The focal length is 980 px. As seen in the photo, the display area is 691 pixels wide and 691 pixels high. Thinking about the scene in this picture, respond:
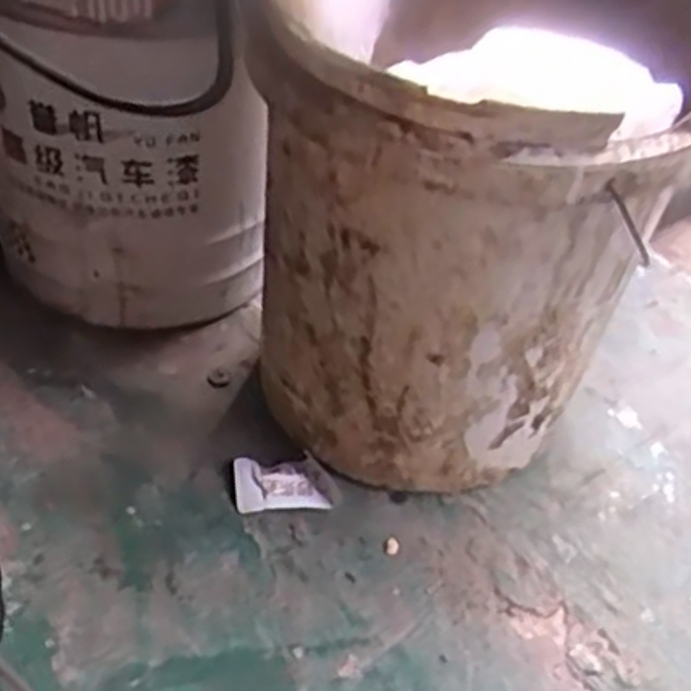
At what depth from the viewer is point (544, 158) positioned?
0.52 meters

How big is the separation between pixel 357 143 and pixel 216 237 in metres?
0.29

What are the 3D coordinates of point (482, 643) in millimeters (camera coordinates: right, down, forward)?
(92, 198, 642)

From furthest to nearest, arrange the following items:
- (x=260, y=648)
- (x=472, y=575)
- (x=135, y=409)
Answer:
(x=135, y=409)
(x=472, y=575)
(x=260, y=648)

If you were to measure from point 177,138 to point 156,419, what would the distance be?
0.21 meters

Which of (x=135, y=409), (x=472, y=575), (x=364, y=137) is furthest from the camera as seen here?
(x=135, y=409)

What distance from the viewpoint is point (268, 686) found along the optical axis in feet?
1.97

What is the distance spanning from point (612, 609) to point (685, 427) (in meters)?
0.21

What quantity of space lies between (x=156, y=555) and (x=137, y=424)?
13.1cm

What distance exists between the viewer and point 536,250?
580 mm

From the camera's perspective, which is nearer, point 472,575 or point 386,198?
point 386,198

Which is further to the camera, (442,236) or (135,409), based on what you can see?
(135,409)

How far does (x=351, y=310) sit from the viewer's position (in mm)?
636

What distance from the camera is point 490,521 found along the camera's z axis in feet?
2.38

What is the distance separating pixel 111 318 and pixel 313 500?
0.811 feet

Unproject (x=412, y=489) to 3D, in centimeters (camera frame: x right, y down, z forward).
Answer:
(5.0, 10.7, 72.9)

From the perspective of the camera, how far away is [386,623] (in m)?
0.65

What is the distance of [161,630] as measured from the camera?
0.62 m

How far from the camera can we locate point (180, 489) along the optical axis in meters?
0.71

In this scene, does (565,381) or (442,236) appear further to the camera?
(565,381)

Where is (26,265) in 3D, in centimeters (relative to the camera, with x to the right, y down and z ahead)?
(-26.9, -6.7, 82.8)

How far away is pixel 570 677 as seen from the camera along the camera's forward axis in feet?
2.08

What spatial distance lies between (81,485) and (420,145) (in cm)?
35.8
